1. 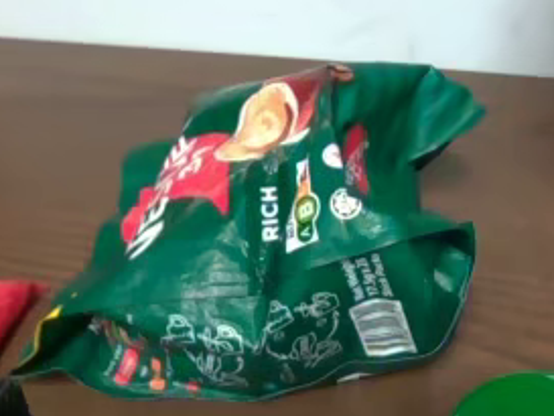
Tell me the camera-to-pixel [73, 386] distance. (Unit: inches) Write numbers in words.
Thirteen inches.
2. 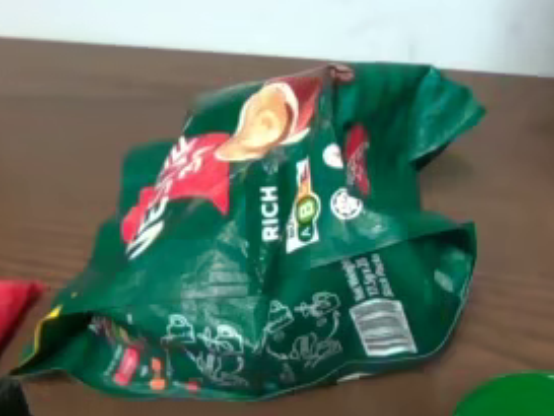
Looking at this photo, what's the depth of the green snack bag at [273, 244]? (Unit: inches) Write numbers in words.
Eleven inches.
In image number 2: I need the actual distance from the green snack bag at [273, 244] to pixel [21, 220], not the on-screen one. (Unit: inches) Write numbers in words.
Nine inches.
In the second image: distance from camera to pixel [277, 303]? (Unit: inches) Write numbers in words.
Eleven inches.
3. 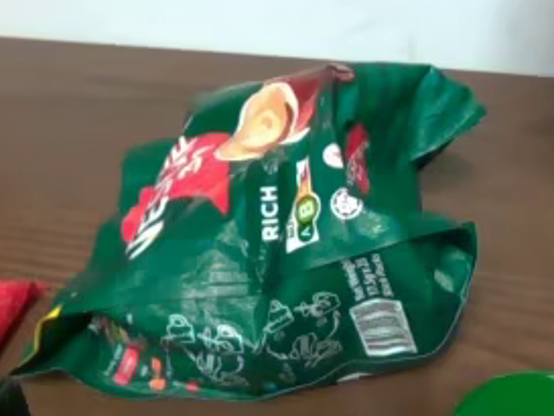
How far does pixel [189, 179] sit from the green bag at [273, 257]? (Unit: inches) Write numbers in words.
Three inches.
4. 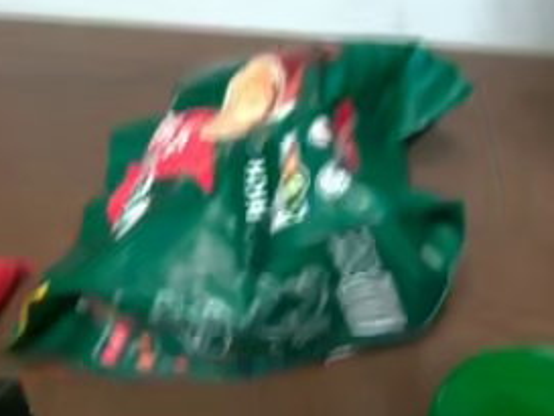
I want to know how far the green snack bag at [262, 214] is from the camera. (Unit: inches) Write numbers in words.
Eleven inches.
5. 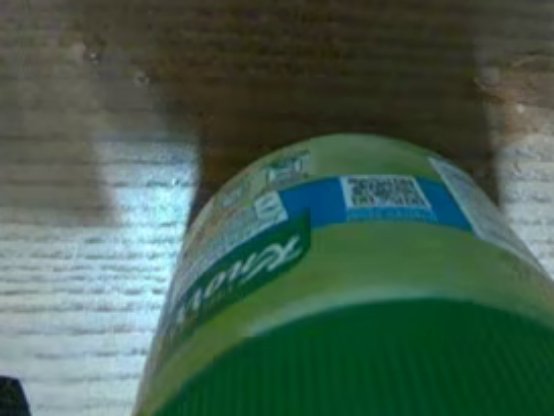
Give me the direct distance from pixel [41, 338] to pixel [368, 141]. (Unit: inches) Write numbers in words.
Three inches.
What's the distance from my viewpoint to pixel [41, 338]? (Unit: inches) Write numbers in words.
Six inches.
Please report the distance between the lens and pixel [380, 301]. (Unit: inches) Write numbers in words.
Three inches.
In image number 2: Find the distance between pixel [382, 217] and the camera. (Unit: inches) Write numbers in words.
Eleven inches.
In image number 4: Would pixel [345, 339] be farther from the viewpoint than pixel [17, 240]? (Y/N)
N.
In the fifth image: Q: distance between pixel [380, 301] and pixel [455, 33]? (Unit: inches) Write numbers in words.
Three inches.
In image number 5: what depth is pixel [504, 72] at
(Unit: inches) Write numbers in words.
Five inches.
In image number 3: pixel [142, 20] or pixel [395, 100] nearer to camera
Pixel [395, 100].
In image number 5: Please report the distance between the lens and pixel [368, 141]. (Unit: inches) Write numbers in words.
Five inches.
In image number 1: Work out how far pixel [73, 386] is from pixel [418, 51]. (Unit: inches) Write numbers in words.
Seventeen inches.
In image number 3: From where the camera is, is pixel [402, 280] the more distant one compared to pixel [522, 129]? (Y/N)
N.
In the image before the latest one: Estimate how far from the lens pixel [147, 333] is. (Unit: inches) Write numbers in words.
Twelve inches.
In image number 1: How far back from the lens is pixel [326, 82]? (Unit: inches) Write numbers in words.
Thirteen inches.
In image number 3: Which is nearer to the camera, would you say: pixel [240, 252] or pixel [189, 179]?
Pixel [240, 252].
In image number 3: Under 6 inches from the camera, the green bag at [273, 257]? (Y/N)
N.
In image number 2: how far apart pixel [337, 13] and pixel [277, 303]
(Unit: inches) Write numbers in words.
Sixteen inches.
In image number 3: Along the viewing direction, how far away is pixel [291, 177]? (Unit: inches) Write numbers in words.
Eleven inches.
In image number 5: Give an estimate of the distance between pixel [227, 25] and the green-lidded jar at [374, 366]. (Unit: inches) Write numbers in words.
Three inches.
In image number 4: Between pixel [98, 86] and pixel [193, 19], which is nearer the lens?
Pixel [98, 86].
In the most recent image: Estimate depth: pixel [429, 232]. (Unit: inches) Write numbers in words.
Three inches.
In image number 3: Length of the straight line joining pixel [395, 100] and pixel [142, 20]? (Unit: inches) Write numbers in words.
Fifteen inches.
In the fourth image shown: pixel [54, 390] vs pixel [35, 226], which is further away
Pixel [35, 226].
